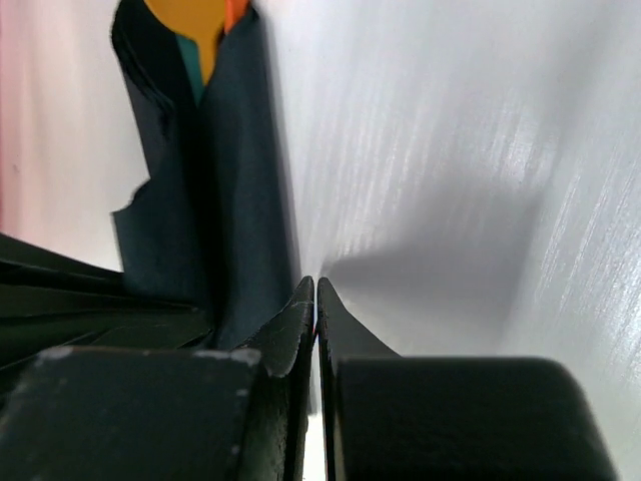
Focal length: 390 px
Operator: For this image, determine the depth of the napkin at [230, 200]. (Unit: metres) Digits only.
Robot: 0.158
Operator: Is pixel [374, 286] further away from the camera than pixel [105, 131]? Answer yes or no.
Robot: No
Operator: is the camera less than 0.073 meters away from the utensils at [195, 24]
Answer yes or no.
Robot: No
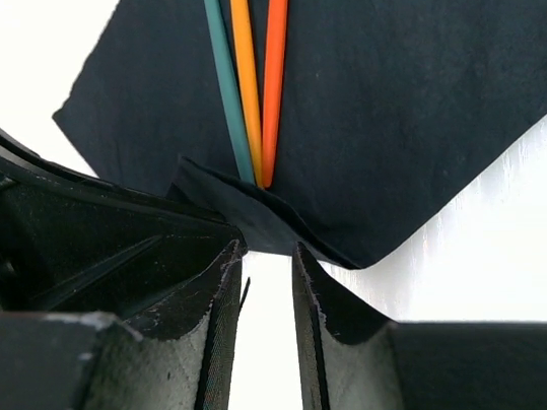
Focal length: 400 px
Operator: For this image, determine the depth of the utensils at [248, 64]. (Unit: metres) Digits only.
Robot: 0.179
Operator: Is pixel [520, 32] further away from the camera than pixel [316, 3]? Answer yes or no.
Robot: No
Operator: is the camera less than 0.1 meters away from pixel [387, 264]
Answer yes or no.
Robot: No
